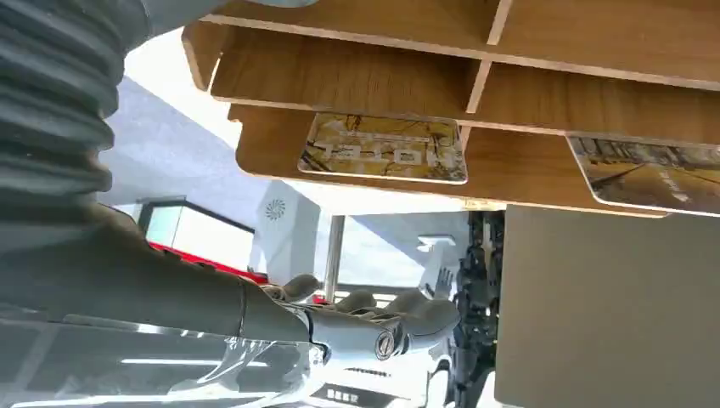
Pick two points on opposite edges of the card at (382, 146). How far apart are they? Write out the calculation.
Physical span ≈ 5.7 cm
Endpoints: (306, 141), (461, 152)
Span in the image = √((461 - 306)² + (152 - 141)²) = 155 px
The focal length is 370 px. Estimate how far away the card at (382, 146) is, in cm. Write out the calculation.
Distance from the camera = focal length × physical span / span in the image = 370 × 5.7 / 155 = 13.6 cm
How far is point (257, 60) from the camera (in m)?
0.153
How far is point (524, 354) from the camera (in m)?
0.246
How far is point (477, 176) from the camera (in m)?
0.181
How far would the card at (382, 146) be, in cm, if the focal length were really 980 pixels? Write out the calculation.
Distance from the camera = focal length × physical span / span in the image = 980 × 5.7 / 155 = 36.0 cm
